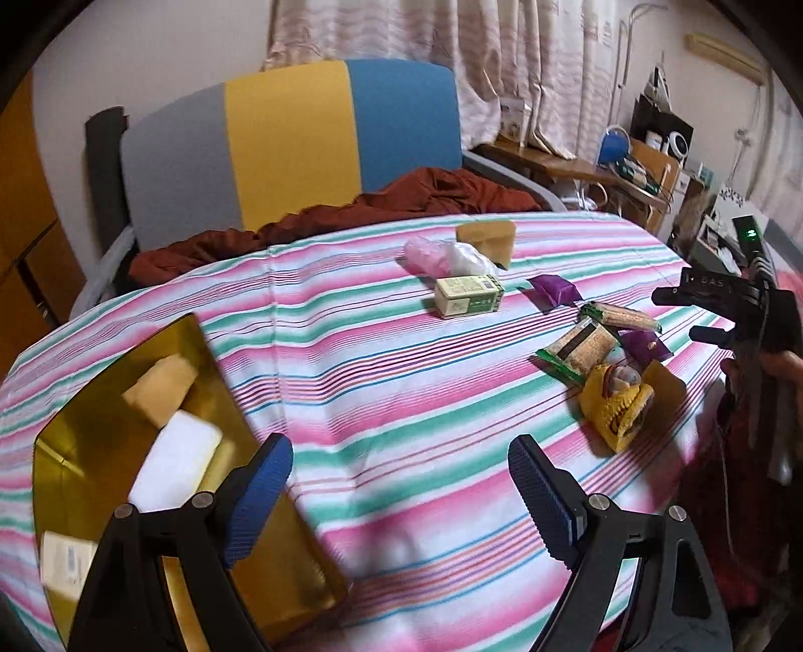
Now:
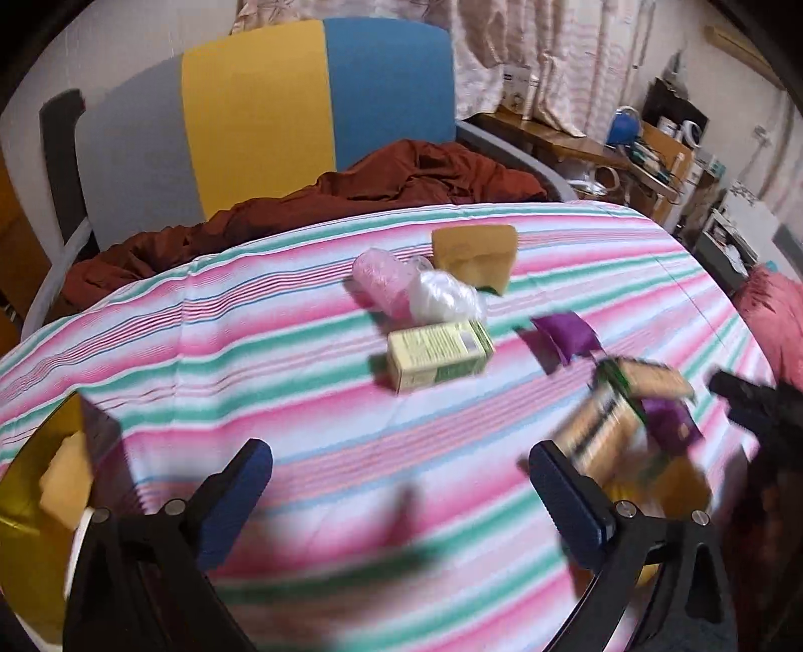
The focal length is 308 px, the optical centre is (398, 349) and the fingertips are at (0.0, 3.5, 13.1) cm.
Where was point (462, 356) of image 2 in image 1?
[485, 291]
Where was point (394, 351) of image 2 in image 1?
[440, 287]
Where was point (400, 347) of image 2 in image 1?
[445, 285]
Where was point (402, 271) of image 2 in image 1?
[440, 248]
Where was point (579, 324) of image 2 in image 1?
[563, 281]
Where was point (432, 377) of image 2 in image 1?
[466, 307]
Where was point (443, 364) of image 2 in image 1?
[473, 295]
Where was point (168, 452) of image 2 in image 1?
[272, 360]
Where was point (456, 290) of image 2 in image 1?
[478, 255]
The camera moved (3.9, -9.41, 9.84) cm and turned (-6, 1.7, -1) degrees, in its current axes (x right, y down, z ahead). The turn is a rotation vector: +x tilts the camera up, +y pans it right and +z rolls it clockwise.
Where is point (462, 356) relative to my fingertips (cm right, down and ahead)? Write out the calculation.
Match in image 1: (485, 291)
Lens distortion: small
With the camera's turn undone = (485, 291) rotated by (6, -1.7, 1) degrees = (479, 259)
Parallax in y = 259 - 356 = -97 px
Pixels from centre = 259 - 349 = -90 px
Depth = (focal length · move down - pixels from centre · move ahead) / parallax = (308 · (-9.41) - (-90) · 9.84) / (-97) = (-2898.28 - (-885.6)) / (-97) = -2012.68 / (-97) = 20.7 cm
Right of the camera = (x - centre x) · depth / focal length = (462 - 398) · 20.7 / 308 = 4.3 cm
Down from the camera = (y - centre y) · depth / focal length = (356 - 349) · 20.7 / 308 = 0.5 cm
Offset = (right, down, depth) - fingertips = (4.3, 0.5, 20.7) - (0.0, 3.5, 13.1) = (4.3, -3.0, 7.6) cm
If I closed now, would that point be between the fingertips? no
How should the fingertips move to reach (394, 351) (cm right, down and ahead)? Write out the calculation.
Match in image 1: (440, 287)
Lens distortion: small
With the camera's turn undone = (440, 287) rotated by (6, -1.7, 1) degrees = (433, 254)
Parallax in y = 254 - 351 = -97 px
Pixels from centre = 254 - 349 = -95 px
Depth = (focal length · move down - pixels from centre · move ahead) / parallax = (308 · (-9.41) - (-95) · 9.84) / (-97) = (-2898.28 - (-934.8)) / (-97) = -1963.48 / (-97) = 20.2 cm
Right of the camera = (x - centre x) · depth / focal length = (394 - 398) · 20.2 / 308 = -0.3 cm
Down from the camera = (y - centre y) · depth / focal length = (351 - 349) · 20.2 / 308 = 0.1 cm
Offset = (right, down, depth) - fingertips = (-0.3, 0.1, 20.2) - (0.0, 3.5, 13.1) = (-0.3, -3.4, 7.1) cm
If I closed now, would that point be between the fingertips? no
